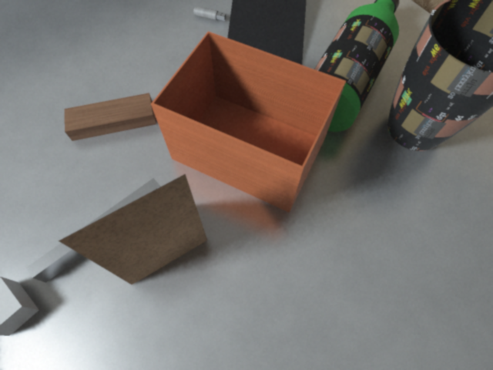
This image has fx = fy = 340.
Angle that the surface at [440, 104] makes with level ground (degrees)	86
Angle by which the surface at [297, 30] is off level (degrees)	11
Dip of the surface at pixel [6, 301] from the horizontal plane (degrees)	0
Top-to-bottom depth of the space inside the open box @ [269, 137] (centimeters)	9.3
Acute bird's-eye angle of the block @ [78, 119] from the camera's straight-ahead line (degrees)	76
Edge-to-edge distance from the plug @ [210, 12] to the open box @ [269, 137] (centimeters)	13.2
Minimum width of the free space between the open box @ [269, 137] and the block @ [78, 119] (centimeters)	4.1
